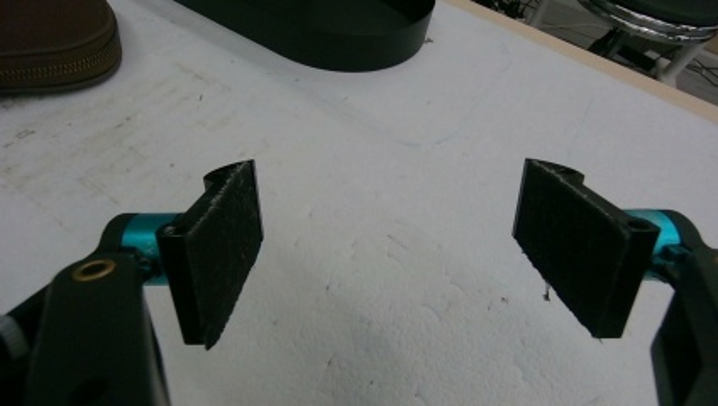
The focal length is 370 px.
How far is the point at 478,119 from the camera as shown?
0.850ft

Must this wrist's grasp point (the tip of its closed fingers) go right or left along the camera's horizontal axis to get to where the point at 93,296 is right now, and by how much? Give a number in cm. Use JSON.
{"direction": "left", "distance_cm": 5.3}

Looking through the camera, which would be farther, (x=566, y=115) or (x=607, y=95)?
(x=607, y=95)

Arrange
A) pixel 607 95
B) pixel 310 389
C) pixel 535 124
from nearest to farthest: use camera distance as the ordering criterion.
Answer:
1. pixel 310 389
2. pixel 535 124
3. pixel 607 95

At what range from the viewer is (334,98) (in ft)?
0.83

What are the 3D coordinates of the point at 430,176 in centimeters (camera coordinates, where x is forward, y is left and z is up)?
(22.0, -4.3, 1.5)

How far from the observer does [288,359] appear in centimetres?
15.0

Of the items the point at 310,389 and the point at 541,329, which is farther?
the point at 541,329

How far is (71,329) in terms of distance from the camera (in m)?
0.05

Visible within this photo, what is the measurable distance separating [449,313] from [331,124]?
13.6cm

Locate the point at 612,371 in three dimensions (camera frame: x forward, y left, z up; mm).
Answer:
(163, -113, -75)

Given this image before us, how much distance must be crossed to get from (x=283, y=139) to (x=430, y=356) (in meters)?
0.14

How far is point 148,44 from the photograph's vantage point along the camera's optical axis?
26.4 cm

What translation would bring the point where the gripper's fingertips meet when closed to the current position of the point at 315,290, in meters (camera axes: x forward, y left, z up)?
(0.057, 0.028, -0.034)

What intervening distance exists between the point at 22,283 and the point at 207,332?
13.6cm

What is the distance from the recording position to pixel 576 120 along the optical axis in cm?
27.2

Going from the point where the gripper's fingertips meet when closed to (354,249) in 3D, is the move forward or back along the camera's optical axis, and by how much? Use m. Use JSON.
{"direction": "forward", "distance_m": 0.072}

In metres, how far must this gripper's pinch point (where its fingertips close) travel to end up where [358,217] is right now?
0.09

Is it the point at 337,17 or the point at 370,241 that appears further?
the point at 337,17

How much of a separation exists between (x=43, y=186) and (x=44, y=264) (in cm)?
4.7

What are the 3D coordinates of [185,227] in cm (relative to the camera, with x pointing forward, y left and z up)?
(7.3, 3.5, -0.5)

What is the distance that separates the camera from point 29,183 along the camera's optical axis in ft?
0.60

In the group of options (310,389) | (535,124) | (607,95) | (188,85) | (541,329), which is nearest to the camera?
(310,389)

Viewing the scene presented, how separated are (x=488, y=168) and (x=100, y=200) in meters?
0.22

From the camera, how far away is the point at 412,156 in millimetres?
229

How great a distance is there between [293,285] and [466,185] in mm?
117

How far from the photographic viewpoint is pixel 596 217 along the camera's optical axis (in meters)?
0.08
